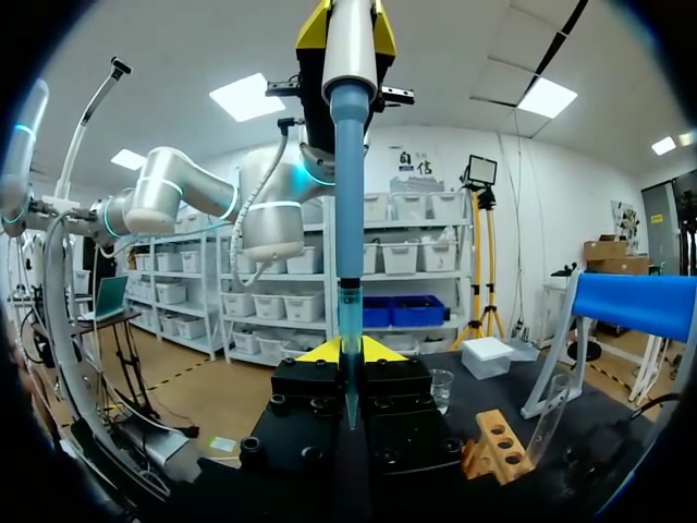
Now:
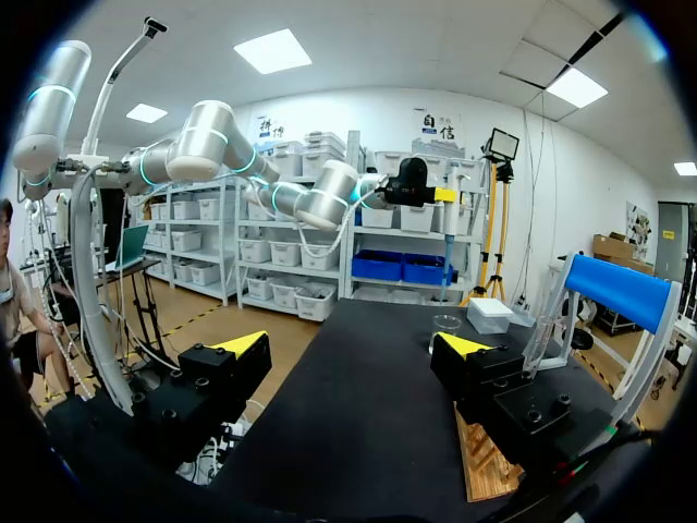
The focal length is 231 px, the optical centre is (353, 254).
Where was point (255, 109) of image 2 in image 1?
[234, 159]
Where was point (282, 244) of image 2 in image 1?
[266, 297]
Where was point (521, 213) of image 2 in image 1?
[507, 237]
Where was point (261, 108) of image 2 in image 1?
[240, 157]
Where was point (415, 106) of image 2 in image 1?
[390, 144]
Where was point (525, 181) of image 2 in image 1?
[508, 204]
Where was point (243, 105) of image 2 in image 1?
[221, 154]
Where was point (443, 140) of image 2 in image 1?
[421, 175]
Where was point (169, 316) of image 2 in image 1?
[156, 369]
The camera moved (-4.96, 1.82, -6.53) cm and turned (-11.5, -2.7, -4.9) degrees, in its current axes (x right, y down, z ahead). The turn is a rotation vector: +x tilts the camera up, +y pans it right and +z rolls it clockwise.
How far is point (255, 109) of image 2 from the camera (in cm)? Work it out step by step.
In image 1: (234, 159)
Lens distortion: too large to triangulate
Depth by eye: about 247.9 cm
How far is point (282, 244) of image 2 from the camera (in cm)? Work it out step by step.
In image 1: (266, 297)
Lens distortion: small
With the camera's turn undone = (266, 297) rotated by (11.5, 2.7, 4.9) degrees = (278, 243)
Disparity in x = 278 - 282 = -4 px, too small to triangulate
Depth by eye: about 208.2 cm
